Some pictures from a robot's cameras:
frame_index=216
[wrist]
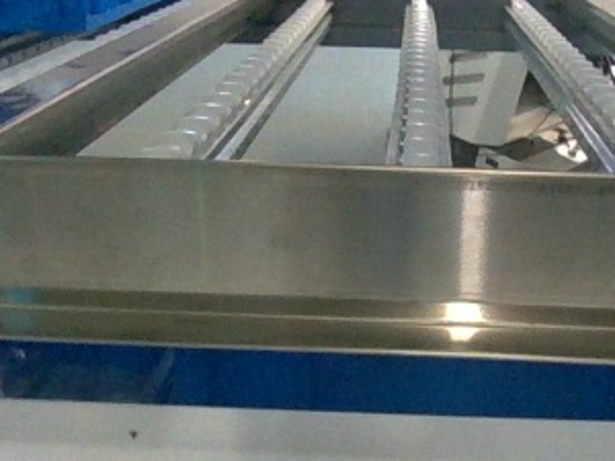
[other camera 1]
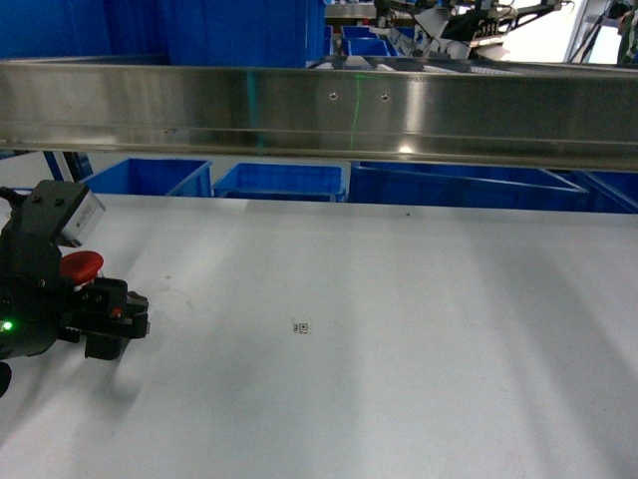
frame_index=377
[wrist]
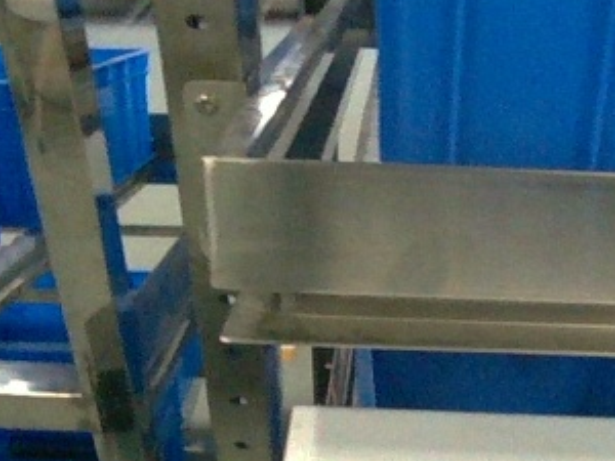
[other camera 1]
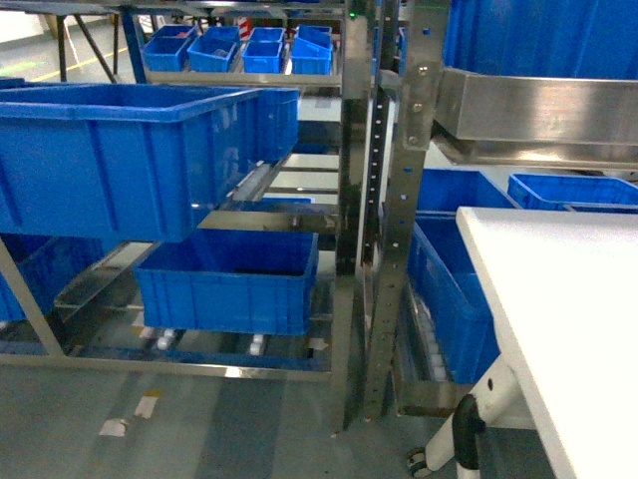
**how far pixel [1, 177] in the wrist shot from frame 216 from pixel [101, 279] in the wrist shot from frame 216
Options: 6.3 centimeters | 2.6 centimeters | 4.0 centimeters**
6.3 centimeters

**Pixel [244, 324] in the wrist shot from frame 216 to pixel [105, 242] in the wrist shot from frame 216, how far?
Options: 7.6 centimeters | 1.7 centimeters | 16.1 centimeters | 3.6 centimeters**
7.6 centimeters

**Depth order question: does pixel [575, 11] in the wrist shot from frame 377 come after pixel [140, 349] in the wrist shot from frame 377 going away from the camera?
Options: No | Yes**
No

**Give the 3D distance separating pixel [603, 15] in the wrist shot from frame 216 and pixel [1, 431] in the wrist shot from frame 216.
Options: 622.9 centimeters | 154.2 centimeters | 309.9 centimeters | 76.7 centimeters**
76.7 centimeters

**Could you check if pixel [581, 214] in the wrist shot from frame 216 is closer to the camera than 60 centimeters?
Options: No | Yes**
Yes

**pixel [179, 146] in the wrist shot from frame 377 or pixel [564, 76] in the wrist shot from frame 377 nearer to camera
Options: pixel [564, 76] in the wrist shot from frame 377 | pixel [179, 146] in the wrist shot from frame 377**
pixel [564, 76] in the wrist shot from frame 377

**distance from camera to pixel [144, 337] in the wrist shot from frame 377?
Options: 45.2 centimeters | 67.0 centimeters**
67.0 centimeters

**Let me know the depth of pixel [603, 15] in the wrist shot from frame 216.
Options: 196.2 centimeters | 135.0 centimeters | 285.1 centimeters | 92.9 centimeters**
92.9 centimeters

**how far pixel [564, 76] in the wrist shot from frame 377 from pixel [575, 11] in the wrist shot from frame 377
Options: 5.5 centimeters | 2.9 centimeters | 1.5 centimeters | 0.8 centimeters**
2.9 centimeters

